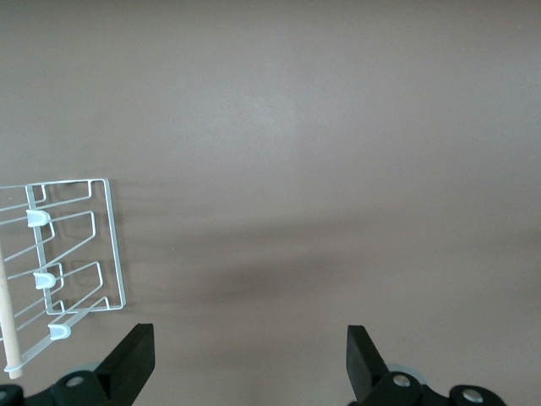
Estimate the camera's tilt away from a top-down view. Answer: 8 deg
